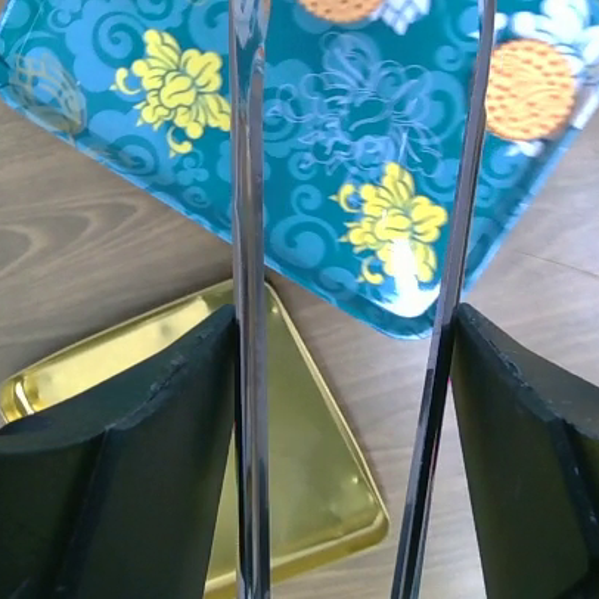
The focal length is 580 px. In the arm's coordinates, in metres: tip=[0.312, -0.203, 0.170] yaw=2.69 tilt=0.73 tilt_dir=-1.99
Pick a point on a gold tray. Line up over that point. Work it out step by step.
Gold tray: pixel (328, 511)
Where the gripper would land: (359, 238)
Offset right in the image ≈ -0.021 m
Offset up in the image ≈ -0.161 m
Image right, in the arm's axes = (cos(yaw), sin(yaw)) = (cos(2.69), sin(2.69)) = (-0.900, 0.436)
Image up, in the arm's axes = (-sin(yaw), cos(yaw)) = (-0.436, -0.900)
Move = offset right × image right + offset up × image up = -0.021 × (-0.900, 0.436) + (-0.161) × (-0.436, -0.900) = (0.089, 0.136) m
Target = tip + move = (0.312, -0.203) + (0.089, 0.136) = (0.401, -0.067) m
Distance to move = √(0.089² + 0.136²) = 0.163 m
Lined up before moving (within 0.02 m)? 0.163 ≥ 0.02, so no
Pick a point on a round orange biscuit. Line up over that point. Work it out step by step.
Round orange biscuit: pixel (531, 86)
Where the gripper would land: (359, 238)
Offset right in the image ≈ 0.082 m
Offset up in the image ≈ 0.073 m
Image right, in the arm's axes = (cos(yaw), sin(yaw)) = (cos(2.69), sin(2.69)) = (-0.900, 0.436)
Image up, in the arm's axes = (-sin(yaw), cos(yaw)) = (-0.436, -0.900)
Move = offset right × image right + offset up × image up = 0.082 × (-0.900, 0.436) + 0.073 × (-0.436, -0.900) = (-0.106, -0.030) m
Target = tip + move = (0.312, -0.203) + (-0.106, -0.030) = (0.206, -0.233) m
Distance to move = √((-0.106)² + (-0.030)²) = 0.110 m
Lined up before moving (within 0.02 m)? 0.110 ≥ 0.02, so no
